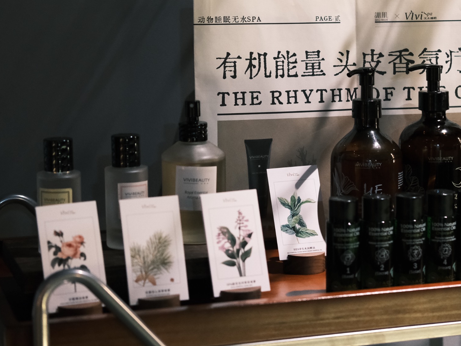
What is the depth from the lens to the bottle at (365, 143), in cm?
142.0
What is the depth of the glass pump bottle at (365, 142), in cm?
142.0
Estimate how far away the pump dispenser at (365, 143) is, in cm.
142.0
